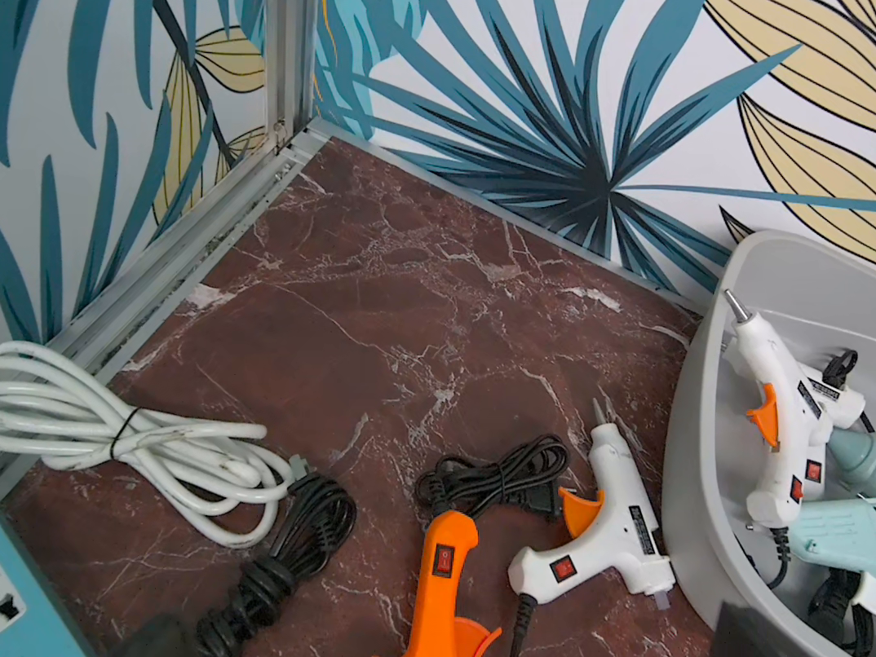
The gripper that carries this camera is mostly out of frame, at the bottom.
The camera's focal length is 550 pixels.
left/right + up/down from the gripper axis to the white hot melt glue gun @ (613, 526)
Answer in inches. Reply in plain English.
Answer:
To center the white hot melt glue gun @ (613, 526) on the tool axis, the gripper moves 4.1 inches to the right and 7.0 inches down.
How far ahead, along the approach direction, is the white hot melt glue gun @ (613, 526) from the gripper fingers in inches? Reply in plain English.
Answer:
The white hot melt glue gun @ (613, 526) is 7.6 inches ahead.
